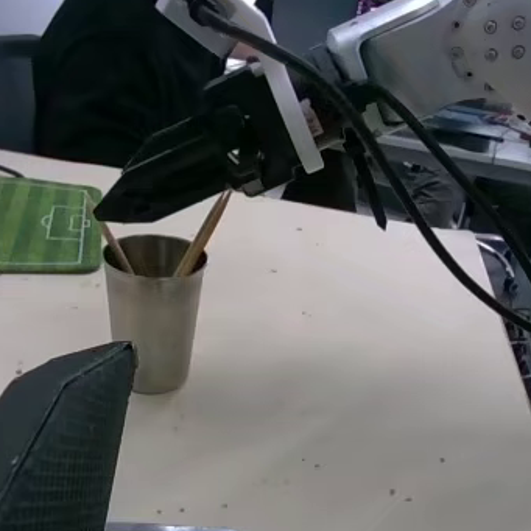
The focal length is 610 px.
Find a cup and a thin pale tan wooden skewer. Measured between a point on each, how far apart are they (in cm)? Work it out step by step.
Cup: pixel (151, 302), depth ≈ 34.3 cm
Thin pale tan wooden skewer: pixel (196, 248), depth ≈ 35.4 cm
Gap in the image plane ≈ 4.0 cm
Depth gap = 35.4 − 34.3 = 1.1 cm
Distance = √(gap in the image plane² + depth gap²) = √(4.0² + 1.1²) = 4.1 cm
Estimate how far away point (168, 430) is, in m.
0.357
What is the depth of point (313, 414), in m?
0.387
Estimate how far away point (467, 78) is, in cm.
29.0
